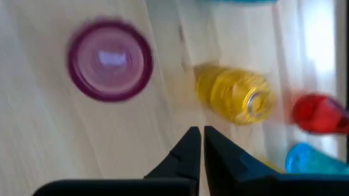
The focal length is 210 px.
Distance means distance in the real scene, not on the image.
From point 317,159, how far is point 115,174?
31.4cm

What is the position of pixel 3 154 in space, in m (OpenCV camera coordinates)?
(-0.155, 0.051, 0.192)

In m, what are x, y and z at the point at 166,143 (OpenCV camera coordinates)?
(-0.008, 0.052, 0.236)

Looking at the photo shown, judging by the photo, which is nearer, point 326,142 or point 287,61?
point 287,61

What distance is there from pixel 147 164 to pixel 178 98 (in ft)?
0.306

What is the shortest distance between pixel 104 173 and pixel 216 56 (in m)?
0.197

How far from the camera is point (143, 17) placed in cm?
19.8

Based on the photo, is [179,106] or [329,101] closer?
[179,106]

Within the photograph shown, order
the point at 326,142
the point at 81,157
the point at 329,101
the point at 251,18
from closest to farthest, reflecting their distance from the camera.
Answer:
the point at 81,157
the point at 251,18
the point at 329,101
the point at 326,142

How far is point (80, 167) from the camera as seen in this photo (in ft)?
0.704

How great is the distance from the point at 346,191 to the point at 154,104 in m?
0.195

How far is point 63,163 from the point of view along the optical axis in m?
0.209

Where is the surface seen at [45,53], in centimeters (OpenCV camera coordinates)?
(-11.2, -3.9, 18.4)

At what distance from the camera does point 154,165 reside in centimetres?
23.8

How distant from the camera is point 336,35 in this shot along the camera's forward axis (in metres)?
0.326

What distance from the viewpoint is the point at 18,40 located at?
0.176 metres

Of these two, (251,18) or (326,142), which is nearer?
(251,18)

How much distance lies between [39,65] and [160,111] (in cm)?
11.9

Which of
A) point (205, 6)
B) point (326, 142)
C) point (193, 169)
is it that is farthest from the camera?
point (326, 142)

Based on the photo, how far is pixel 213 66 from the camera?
27.7cm

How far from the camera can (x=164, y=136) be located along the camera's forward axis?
0.233 m

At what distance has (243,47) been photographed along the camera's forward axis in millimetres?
285

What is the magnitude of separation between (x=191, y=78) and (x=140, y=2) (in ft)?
0.380
